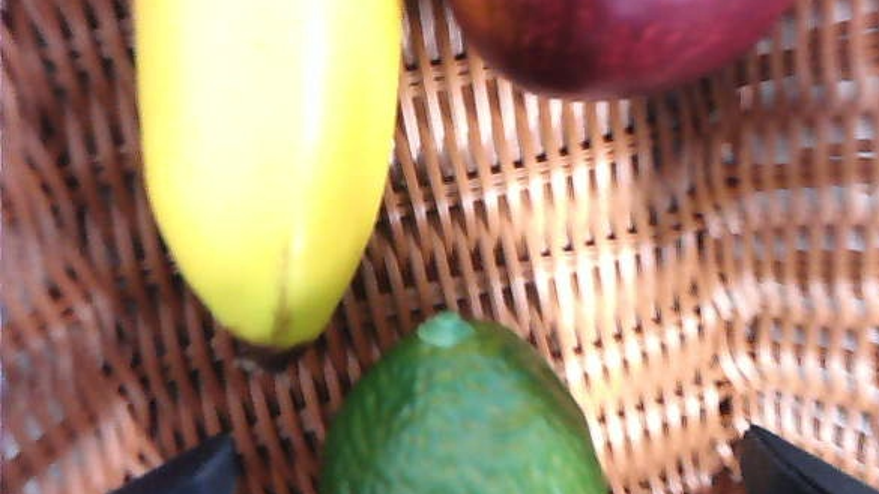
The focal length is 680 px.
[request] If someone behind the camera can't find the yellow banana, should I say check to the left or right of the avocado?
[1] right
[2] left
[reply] 2
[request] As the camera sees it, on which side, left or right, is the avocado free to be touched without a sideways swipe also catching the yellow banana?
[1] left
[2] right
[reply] 2
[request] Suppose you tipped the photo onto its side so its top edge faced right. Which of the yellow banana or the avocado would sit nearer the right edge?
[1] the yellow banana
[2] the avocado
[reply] 1
